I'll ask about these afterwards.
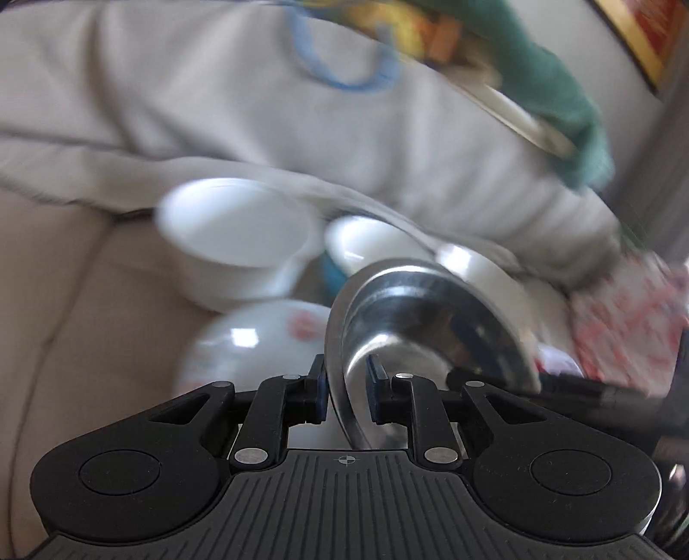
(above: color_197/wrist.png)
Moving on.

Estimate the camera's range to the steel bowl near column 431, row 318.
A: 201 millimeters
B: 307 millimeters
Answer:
A
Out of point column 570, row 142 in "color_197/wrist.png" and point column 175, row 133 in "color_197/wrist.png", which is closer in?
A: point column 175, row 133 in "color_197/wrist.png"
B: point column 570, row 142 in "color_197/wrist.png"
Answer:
A
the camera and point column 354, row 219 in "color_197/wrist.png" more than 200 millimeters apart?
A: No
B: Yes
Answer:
B
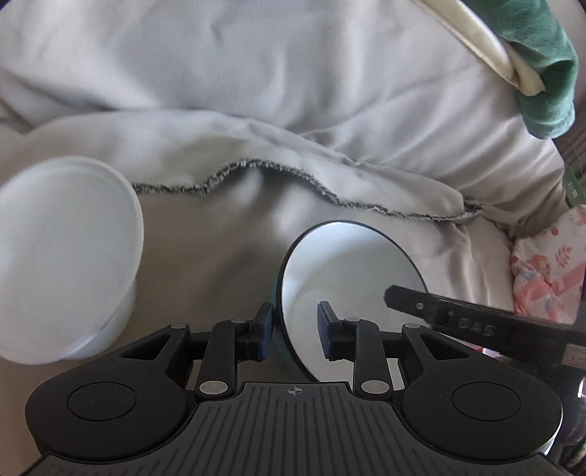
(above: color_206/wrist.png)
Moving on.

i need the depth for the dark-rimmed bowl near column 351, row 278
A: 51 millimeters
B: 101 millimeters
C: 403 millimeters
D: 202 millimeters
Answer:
D
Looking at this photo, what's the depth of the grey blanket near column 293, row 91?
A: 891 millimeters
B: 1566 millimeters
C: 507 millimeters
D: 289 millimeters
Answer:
D
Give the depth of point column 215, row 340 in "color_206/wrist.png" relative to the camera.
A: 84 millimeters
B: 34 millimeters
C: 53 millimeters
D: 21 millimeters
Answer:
A
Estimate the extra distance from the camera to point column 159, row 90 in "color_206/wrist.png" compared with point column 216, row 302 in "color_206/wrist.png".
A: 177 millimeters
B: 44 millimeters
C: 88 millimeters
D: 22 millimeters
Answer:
B
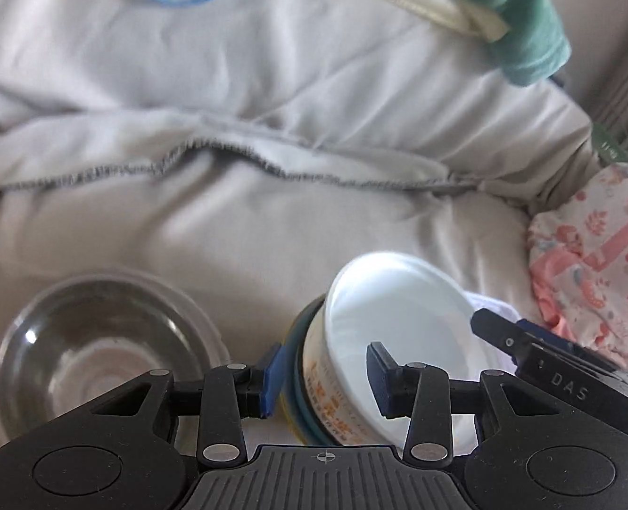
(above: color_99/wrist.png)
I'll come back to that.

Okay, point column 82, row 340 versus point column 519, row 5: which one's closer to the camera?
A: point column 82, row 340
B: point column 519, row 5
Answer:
A
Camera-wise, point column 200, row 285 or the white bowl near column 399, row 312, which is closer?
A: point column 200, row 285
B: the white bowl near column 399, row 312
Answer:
B
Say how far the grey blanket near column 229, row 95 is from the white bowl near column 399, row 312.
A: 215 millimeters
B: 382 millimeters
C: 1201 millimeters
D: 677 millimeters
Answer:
B
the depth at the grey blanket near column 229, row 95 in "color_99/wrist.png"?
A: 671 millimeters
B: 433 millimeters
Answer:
B
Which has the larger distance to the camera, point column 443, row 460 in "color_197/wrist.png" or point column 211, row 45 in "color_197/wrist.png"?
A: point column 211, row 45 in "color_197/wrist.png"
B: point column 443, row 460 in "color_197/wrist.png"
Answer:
A
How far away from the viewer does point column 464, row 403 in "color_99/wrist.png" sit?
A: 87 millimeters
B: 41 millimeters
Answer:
A
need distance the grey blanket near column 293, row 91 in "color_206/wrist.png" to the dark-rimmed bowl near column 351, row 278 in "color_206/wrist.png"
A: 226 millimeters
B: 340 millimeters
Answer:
A
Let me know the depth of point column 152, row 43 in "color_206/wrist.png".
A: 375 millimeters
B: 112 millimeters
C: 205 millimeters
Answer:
C
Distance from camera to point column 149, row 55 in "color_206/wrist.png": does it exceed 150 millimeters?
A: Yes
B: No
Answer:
A
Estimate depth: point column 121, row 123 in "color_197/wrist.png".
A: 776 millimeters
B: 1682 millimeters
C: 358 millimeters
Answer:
C
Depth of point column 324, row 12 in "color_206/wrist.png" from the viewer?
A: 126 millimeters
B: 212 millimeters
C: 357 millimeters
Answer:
B
